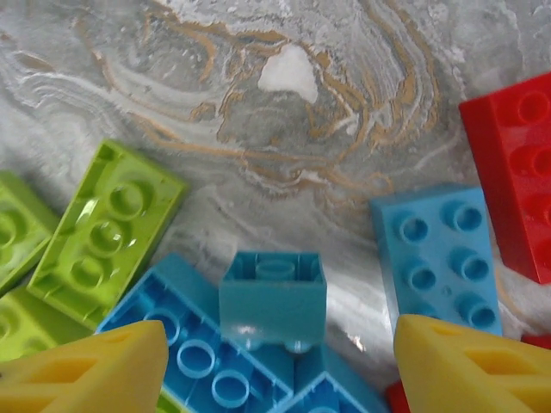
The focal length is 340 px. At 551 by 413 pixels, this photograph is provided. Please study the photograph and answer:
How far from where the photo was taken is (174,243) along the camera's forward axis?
0.131 meters

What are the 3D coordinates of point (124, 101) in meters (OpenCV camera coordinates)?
(-0.056, -0.039, 0.123)

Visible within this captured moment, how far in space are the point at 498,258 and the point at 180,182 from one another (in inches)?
4.72

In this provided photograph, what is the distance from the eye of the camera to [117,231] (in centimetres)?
12.1

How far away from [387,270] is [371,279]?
0.014 meters

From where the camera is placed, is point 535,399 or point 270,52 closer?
point 535,399

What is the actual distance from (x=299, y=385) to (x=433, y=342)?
59 mm

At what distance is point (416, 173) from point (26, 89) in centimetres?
14.8

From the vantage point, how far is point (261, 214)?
12.7cm

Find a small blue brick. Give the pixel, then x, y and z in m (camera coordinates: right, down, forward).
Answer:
(273, 297), at (-0.001, 0.026, 0.098)

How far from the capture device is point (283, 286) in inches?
3.84

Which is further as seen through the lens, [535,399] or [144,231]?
[144,231]

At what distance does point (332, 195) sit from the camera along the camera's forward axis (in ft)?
0.408

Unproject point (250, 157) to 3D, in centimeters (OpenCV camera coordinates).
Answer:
(-1.0, -1.8, 12.4)

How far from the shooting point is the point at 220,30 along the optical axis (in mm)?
117

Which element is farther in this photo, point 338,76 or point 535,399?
point 338,76

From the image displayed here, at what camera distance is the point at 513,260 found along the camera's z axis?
117 millimetres

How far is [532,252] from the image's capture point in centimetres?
10.5
